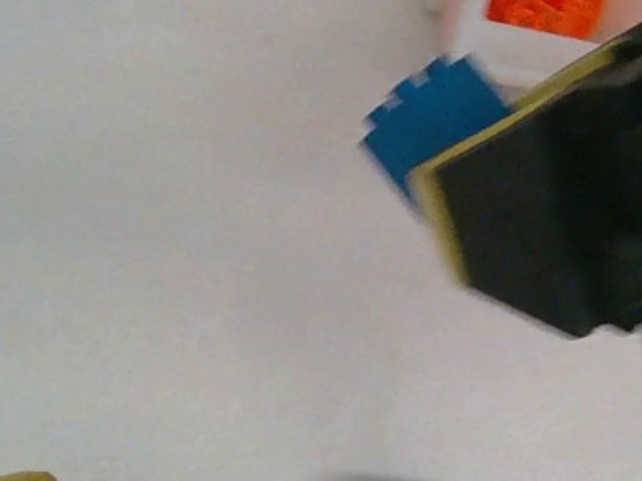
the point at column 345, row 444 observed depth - 31.3 centimeters.
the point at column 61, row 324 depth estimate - 30.2 centimeters.
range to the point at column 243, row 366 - 31.4 centimeters.
